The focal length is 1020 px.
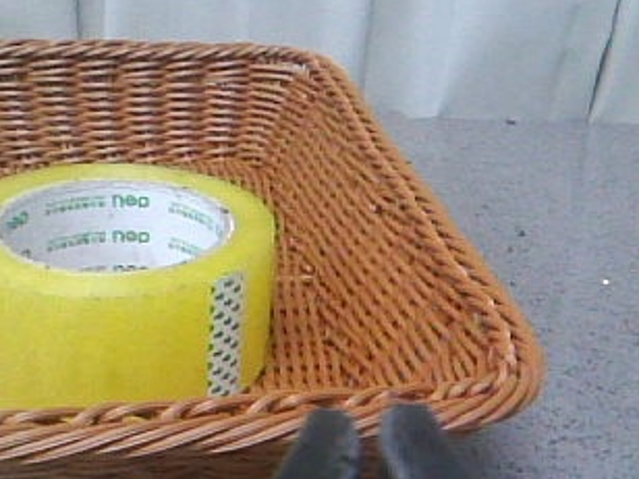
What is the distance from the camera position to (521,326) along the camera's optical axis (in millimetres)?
306

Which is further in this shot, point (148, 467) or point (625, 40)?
point (625, 40)

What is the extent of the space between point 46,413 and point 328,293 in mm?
181

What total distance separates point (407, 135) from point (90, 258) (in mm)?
309

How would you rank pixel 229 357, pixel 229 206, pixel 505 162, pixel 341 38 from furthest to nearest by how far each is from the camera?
1. pixel 341 38
2. pixel 505 162
3. pixel 229 206
4. pixel 229 357

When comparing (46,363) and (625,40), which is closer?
(46,363)

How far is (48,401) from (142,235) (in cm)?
9.2

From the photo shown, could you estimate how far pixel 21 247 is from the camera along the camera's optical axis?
0.37 m

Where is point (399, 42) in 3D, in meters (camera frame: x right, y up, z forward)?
(0.054, 0.133, 0.688)

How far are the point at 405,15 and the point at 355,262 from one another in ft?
1.05

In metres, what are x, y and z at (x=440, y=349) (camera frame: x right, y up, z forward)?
(0.040, -0.036, 0.334)

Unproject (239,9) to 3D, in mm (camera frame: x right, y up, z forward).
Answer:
(-50, 146, 651)

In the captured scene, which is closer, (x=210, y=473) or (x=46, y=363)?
(x=210, y=473)

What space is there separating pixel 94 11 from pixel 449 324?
0.40m

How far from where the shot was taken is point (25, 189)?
0.37 meters

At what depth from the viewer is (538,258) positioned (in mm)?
505

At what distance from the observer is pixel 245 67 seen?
1.803 ft

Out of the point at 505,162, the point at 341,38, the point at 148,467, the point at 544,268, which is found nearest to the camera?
the point at 148,467

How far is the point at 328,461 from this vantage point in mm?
95

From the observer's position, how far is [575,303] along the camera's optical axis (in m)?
0.46

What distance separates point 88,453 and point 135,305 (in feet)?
0.23

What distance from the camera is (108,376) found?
12.39 inches

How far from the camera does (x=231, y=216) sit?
0.36 m
